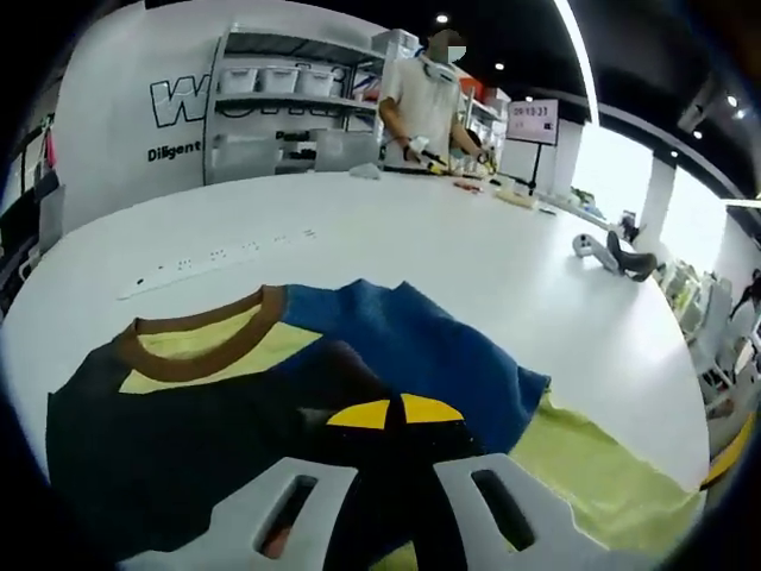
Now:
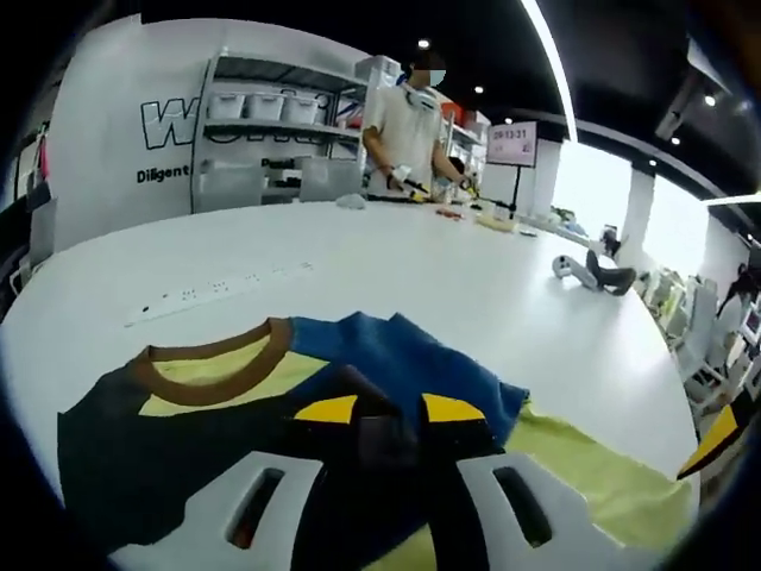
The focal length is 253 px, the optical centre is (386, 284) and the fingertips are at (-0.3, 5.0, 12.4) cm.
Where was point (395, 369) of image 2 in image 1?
[396, 343]
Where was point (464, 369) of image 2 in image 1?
[475, 347]
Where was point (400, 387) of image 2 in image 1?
[397, 363]
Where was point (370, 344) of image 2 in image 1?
[370, 316]
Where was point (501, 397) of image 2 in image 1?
[518, 384]
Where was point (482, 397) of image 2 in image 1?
[495, 383]
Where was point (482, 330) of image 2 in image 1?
[497, 307]
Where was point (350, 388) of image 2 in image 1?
[338, 367]
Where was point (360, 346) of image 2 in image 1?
[359, 318]
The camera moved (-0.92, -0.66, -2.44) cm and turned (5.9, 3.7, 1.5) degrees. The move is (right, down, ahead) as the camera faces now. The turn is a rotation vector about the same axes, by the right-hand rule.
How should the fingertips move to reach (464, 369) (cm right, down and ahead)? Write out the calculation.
In image 1: (475, 347)
Lens distortion: small
Corrected for the turn = (475, 347) rotated by (-5.9, -3.7, -1.5) degrees = (461, 372)
Shift in x = 461 − 464 = -3 px, too small to triangulate
Estimated depth ≈ 17.0 cm
Right of the camera ≈ 5.6 cm
Down from the camera ≈ 6.1 cm
Offset = (right, down, depth) − fingertips = (5.6, 6.1, 17.0) − (-0.3, 5.0, 12.4) = (5.9, 1.1, 4.6) cm
Is that point where the fingertips would close? no
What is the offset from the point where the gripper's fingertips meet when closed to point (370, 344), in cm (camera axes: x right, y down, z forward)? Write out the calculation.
In image 1: (370, 316)
Lens distortion: small
Corrected for the turn = (370, 316) rotated by (-5.9, -3.7, -1.5) degrees = (354, 344)
Shift in x = 354 − 370 = -16 px
Pixels from centre = 354 − 386 = -32 px
Depth = (focal length × move right − pixels from centre × move ahead) / shift = (253 × (-0.92) − (-32) × (-2.44)) / (-16) = (-232.76 − 78.08) / (-16) = -310.84 / (-16) = 19.4 cm
Right of the camera = (x − centre x) × depth / focal length = (370 − 386) × 19.4 / 253 = -1.2 cm
Down from the camera = (y − centre y) × depth / focal length = (344 − 284) × 19.4 / 253 = 4.6 cm
Offset = (right, down, depth) − fingertips = (-1.2, 4.6, 19.4) − (-0.3, 5.0, 12.4) = (-0.9, -0.4, 7.0) cm
Is that point where the fingertips would close? no
